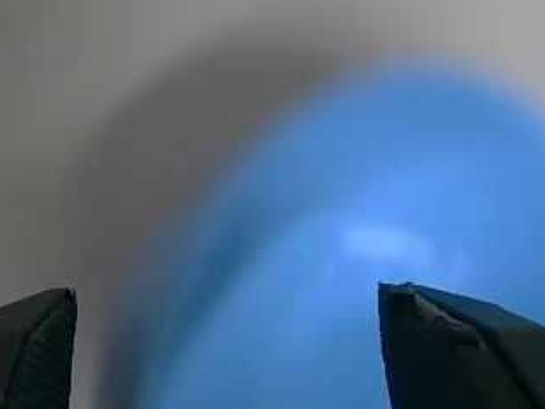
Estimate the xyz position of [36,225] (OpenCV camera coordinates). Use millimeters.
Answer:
(-51, 5, 141)

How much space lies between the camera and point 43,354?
7.7 cm

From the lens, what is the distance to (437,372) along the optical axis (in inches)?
3.32

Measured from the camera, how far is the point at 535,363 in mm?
74

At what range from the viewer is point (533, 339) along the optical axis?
0.078 meters

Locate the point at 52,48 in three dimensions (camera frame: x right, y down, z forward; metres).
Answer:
(-0.049, -0.035, 0.149)

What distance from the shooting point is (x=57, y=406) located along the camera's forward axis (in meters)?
0.084

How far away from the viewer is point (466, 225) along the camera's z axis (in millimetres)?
184

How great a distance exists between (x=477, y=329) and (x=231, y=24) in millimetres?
123

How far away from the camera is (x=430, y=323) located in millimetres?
88

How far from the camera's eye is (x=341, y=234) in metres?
0.171

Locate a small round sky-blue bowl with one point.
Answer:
(294, 390)

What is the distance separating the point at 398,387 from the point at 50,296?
52 millimetres

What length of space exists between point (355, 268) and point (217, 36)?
69mm
